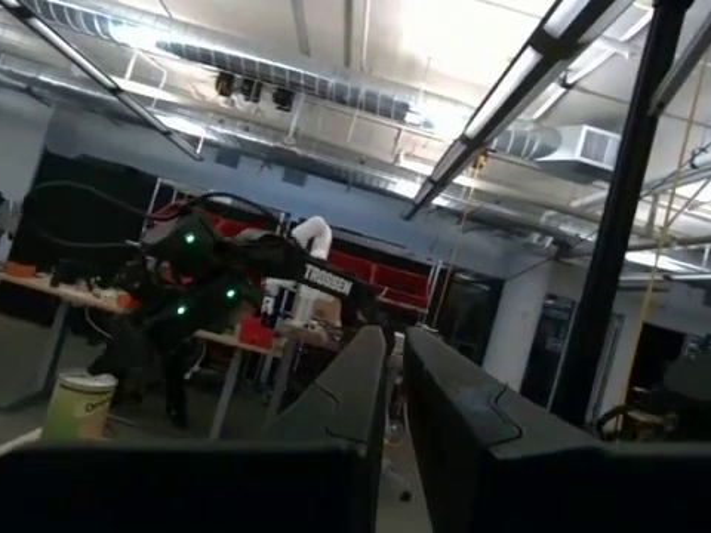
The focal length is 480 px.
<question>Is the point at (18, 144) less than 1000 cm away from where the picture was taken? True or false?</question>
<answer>True</answer>
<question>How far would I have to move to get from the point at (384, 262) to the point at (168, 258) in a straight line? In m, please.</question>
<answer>4.464 m</answer>
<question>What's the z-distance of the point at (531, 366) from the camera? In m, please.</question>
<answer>It's 4.820 m away.</answer>
